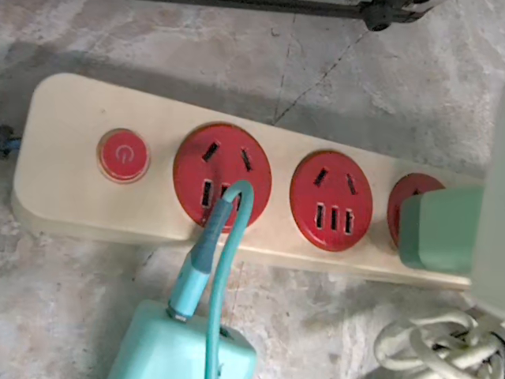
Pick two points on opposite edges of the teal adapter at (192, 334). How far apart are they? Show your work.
Actual size ~ 4.1 cm
Edge pixels: (133, 316), (256, 355)
Size in the image = sqrt((256 - 133)**2 + (355 - 316)**2) = 129 px
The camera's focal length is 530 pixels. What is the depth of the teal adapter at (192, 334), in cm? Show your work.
Distance = focal length * actual size / size in the image = 530 * 4.1 / 129 = 16.8 cm
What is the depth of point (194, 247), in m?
0.17
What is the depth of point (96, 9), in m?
0.21
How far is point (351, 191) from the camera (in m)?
0.21
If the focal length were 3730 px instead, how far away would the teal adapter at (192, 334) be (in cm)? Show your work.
Distance = focal length * actual size / size in the image = 3730 * 4.1 / 129 = 118.6 cm
